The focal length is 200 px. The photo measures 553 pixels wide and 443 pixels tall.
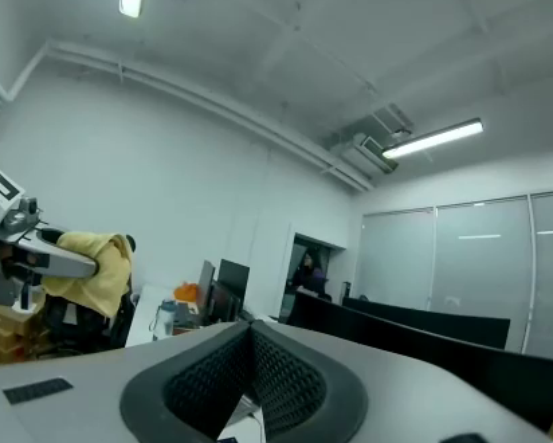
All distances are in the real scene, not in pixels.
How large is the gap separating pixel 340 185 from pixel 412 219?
1.318 m

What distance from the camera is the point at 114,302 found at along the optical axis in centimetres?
22.5

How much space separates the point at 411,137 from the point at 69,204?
433.5 cm

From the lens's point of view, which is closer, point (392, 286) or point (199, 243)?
point (199, 243)

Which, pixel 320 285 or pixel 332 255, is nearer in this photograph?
pixel 320 285

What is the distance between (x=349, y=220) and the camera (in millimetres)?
3530

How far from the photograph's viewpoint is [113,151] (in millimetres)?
1687

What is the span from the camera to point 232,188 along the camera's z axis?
2.404 m

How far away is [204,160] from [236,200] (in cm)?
61.9

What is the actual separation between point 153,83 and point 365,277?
377.3cm

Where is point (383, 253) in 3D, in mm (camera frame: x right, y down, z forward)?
(1603, 470, 2870)

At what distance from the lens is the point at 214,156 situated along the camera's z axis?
2.298 meters

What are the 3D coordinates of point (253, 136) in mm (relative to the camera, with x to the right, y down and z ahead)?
(-307, -1158, 2607)

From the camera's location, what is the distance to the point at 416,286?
90.90 inches

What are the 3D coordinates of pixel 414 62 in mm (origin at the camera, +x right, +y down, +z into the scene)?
(1597, -1784, 1728)

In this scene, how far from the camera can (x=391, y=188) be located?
9.829ft

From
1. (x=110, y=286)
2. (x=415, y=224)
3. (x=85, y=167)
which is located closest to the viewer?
(x=110, y=286)

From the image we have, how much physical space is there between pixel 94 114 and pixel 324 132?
3191 mm

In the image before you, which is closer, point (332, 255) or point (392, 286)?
point (392, 286)

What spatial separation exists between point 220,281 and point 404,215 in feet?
8.653

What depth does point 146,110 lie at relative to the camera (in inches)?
74.20

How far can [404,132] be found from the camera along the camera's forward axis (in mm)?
1896

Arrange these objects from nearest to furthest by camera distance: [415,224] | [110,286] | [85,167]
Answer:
[110,286] < [85,167] < [415,224]
